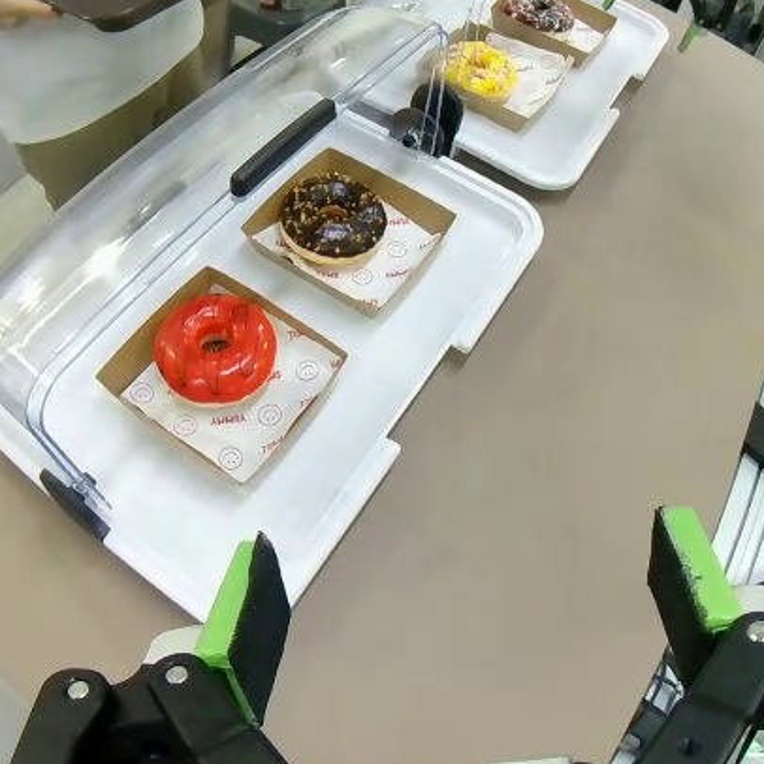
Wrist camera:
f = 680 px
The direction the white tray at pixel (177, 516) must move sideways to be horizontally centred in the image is right.
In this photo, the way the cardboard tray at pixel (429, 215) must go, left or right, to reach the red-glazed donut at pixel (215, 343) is left.
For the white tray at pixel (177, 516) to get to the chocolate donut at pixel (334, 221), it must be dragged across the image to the right.
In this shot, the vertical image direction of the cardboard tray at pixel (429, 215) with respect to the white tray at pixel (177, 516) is up.
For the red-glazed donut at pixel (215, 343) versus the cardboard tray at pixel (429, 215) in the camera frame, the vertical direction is down.
